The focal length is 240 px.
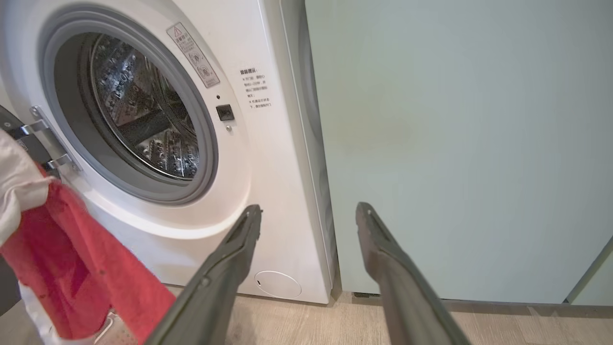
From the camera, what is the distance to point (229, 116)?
0.337 metres

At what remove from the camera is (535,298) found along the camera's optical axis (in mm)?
410

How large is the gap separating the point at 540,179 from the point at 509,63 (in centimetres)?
16.5

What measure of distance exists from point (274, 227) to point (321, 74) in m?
0.273

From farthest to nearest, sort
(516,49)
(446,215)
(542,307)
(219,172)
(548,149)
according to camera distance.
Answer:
(542,307) → (219,172) → (446,215) → (548,149) → (516,49)

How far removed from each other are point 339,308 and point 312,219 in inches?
11.68

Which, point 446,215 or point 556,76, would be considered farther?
point 446,215

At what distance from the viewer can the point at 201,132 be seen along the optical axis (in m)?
0.361

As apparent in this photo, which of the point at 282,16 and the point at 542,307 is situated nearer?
the point at 282,16

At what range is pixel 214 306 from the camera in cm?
6.1

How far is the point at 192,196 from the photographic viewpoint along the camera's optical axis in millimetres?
451

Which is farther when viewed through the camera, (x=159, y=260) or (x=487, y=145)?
(x=159, y=260)

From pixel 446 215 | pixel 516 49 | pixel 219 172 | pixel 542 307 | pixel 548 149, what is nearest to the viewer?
pixel 516 49

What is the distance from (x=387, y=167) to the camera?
12.52 inches

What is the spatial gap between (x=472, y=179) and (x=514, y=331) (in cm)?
40.6

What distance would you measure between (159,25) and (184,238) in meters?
0.406

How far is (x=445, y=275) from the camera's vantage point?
16.36 inches

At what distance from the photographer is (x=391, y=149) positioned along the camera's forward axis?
0.303 meters

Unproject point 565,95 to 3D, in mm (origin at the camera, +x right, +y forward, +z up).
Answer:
(278, 236, 83)

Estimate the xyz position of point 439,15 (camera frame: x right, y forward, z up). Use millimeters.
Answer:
(130, 220, 153)

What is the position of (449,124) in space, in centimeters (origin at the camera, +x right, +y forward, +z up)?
(17.1, 27.3, 5.7)

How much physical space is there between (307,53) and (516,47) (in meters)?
0.214

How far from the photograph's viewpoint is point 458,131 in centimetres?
27.5
